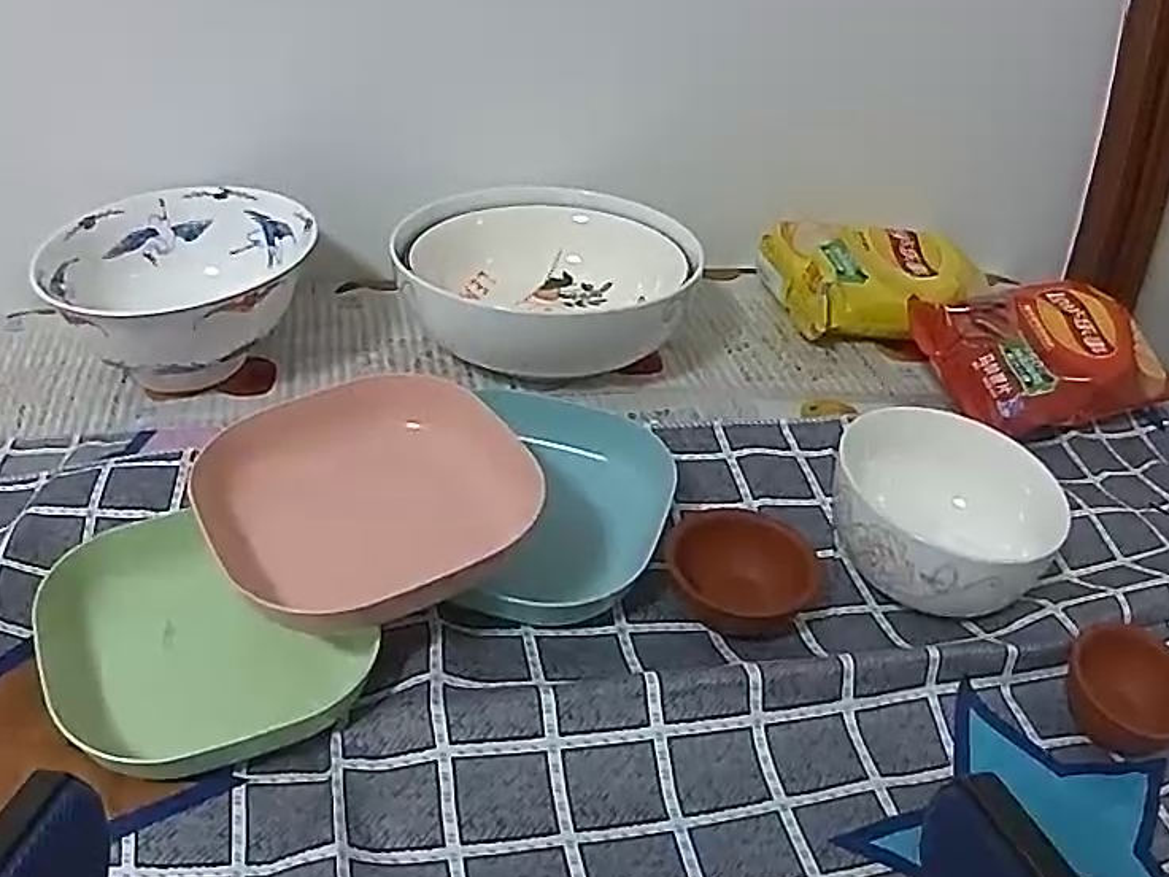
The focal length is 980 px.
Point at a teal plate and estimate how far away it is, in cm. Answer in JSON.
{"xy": [591, 496], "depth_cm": 49.8}
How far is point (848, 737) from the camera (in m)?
0.387
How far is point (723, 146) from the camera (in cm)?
68.8
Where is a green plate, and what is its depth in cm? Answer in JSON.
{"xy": [202, 655], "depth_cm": 41.4}
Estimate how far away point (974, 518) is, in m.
0.471
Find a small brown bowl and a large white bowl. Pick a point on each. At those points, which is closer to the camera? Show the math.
Small brown bowl: at (745, 571), depth ≈ 45.5 cm
Large white bowl: at (547, 277), depth ≈ 67.3 cm
Comparison: 45.5 < 67.3
Answer: small brown bowl
